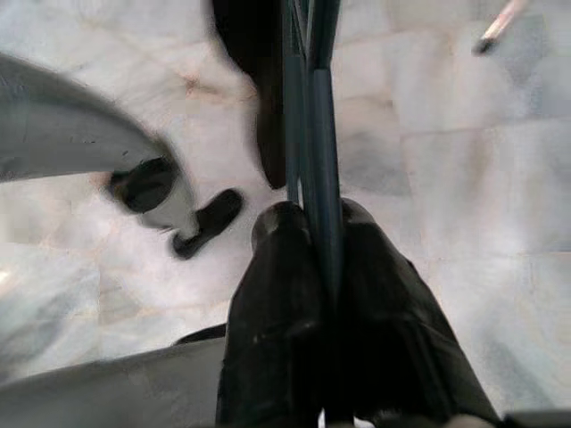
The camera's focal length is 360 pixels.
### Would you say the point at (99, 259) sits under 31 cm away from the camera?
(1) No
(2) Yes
1

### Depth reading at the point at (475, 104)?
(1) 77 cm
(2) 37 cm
1

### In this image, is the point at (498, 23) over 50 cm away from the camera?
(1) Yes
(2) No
1

